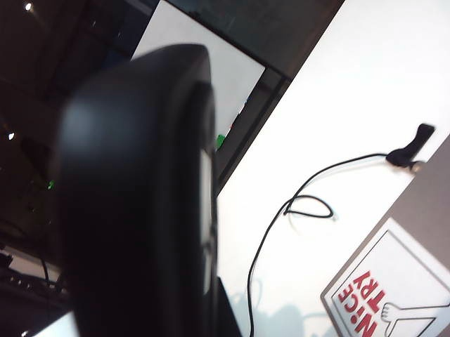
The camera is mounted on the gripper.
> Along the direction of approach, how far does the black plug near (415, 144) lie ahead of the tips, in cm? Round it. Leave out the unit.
21
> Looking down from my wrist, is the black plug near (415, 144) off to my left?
No.
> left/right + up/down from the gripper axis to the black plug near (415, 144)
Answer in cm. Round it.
right by 18 / down by 6
